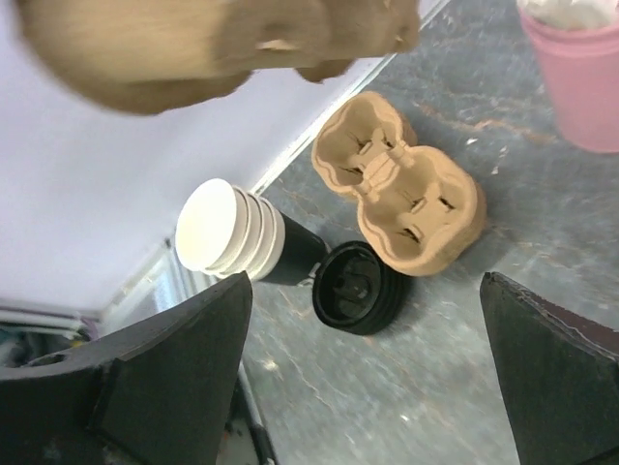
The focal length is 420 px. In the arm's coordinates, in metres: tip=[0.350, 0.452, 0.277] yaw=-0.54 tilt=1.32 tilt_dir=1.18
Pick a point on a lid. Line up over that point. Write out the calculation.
Lid: at (358, 290)
Going straight down, the gripper lands at: (517, 356)
Gap right in the image ≈ -0.139 m
Gap up in the image ≈ 0.069 m
Image right, in the arm's axes = (cos(yaw), sin(yaw)) = (cos(-0.54), sin(-0.54)) = (0.858, -0.514)
Image up, in the arm's axes = (-sin(yaw), cos(yaw)) = (0.514, 0.858)
Move = gap right × image right + gap up × image up = -0.139 × (0.858, -0.514) + 0.069 × (0.514, 0.858) = (-0.084, 0.131) m
Goal = tip + move = (0.350, 0.452) + (-0.084, 0.131) = (0.266, 0.583) m
Distance to move = √((-0.084)² + 0.131²) = 0.156 m
Already lined up (within 0.02 m)? 0.156 ≥ 0.02, so no
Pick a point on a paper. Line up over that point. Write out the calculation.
Paper: at (595, 18)
Going straight down, the gripper lands at: (517, 356)
Gap right in the image ≈ 0.102 m
Gap up in the image ≈ 0.174 m
Image right, in the arm's axes = (cos(yaw), sin(yaw)) = (cos(-0.54), sin(-0.54)) = (0.858, -0.514)
Image up, in the arm's axes = (-sin(yaw), cos(yaw)) = (0.514, 0.858)
Move = gap right × image right + gap up × image up = 0.102 × (0.858, -0.514) + 0.174 × (0.514, 0.858) = (0.177, 0.097) m
Goal = tip + move = (0.350, 0.452) + (0.177, 0.097) = (0.527, 0.549) m
Distance to move = √(0.177² + 0.097²) = 0.202 m
Already lined up (within 0.02 m)? 0.202 ≥ 0.02, so no
